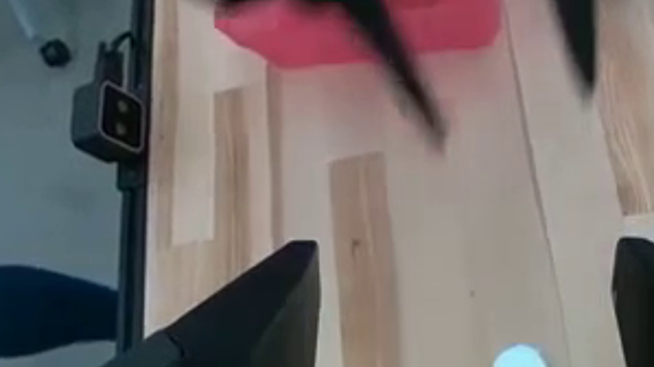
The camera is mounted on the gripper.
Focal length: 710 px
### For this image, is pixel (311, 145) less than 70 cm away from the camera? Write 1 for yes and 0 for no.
1

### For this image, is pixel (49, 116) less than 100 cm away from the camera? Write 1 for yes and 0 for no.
0

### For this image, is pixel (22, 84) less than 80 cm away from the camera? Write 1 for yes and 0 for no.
0

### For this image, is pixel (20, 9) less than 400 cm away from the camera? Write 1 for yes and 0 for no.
1

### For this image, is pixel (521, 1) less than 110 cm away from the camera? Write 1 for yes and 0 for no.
1

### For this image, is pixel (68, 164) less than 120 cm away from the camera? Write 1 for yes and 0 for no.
0

